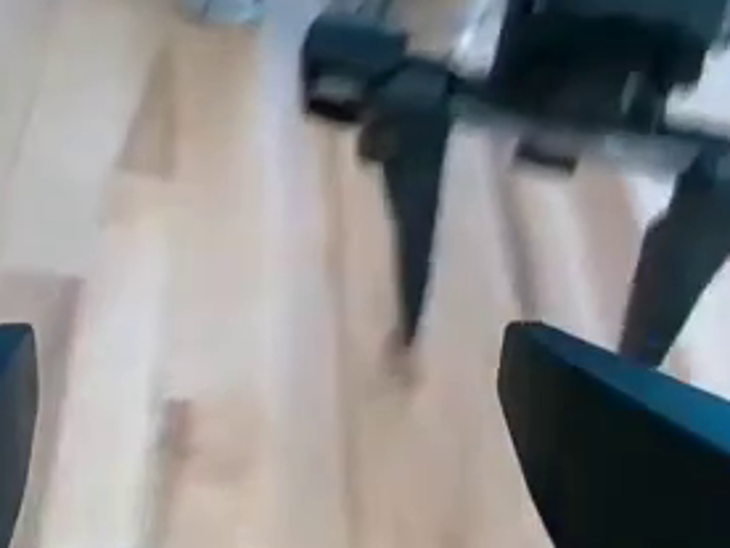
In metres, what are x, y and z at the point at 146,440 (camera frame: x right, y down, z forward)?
(-0.094, 0.072, 0.365)

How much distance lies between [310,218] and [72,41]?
180mm

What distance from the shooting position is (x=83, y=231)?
412mm

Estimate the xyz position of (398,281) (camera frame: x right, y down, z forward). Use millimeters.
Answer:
(9, 2, 292)

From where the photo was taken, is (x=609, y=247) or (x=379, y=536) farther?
(x=609, y=247)

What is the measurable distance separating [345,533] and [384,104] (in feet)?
0.609

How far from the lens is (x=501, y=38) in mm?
295

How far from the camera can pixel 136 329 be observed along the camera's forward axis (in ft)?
1.285

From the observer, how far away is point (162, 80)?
1.592 ft

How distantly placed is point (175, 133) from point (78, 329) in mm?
136

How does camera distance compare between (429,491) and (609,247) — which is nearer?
(429,491)

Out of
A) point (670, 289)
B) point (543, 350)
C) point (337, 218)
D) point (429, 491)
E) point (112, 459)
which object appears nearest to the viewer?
point (543, 350)

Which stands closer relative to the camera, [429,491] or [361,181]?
[429,491]

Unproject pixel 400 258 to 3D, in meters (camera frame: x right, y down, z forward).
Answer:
(0.010, -0.005, 0.290)

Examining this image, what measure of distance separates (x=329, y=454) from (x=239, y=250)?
0.112 metres

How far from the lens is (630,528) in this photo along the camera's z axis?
3.46 inches

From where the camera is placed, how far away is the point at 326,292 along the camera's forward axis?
0.437m

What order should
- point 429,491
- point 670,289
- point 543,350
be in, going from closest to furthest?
point 543,350
point 670,289
point 429,491

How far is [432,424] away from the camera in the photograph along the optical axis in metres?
0.414

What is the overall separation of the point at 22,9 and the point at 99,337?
0.231 m

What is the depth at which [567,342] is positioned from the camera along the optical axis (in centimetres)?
10.4

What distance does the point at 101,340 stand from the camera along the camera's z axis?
0.384m
